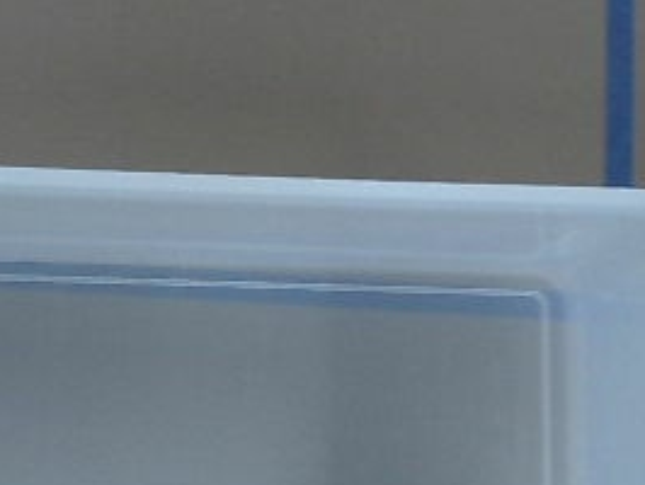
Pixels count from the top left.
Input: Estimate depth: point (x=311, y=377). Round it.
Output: Roughly 37 cm.
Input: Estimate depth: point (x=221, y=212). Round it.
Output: Roughly 30 cm.
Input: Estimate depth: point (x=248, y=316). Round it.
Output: Roughly 37 cm.
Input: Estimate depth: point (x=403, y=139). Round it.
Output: Roughly 39 cm.
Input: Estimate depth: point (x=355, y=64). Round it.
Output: Roughly 39 cm.
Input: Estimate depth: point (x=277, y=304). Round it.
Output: Roughly 37 cm.
